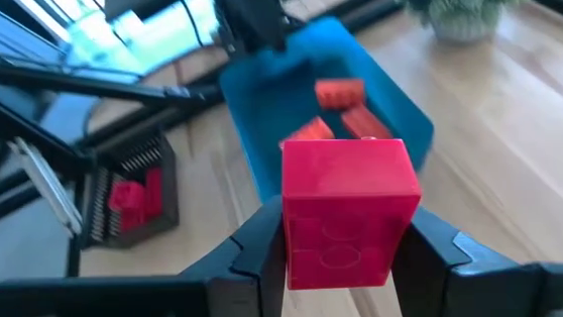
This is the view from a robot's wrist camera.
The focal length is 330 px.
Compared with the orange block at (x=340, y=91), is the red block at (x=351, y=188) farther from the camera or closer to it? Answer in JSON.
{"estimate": "closer"}
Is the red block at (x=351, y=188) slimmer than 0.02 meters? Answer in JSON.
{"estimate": false}
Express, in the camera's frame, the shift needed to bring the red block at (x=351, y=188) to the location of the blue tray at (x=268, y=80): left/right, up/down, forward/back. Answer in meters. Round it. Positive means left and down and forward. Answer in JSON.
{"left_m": 0.06, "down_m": -0.12, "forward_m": 0.44}
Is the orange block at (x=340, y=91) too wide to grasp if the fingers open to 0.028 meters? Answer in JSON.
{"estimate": true}
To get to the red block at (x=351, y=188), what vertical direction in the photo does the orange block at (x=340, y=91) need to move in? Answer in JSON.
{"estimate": "down"}
